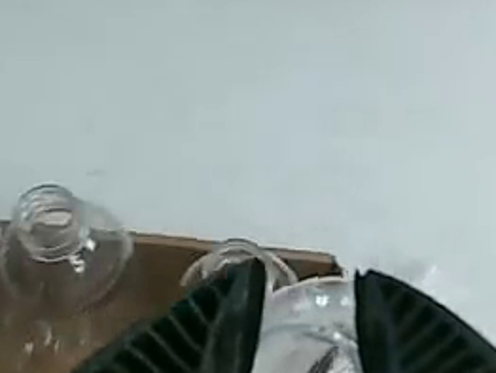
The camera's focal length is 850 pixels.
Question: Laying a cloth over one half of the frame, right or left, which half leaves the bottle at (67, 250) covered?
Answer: left

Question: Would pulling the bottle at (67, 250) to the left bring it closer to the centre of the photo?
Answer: no

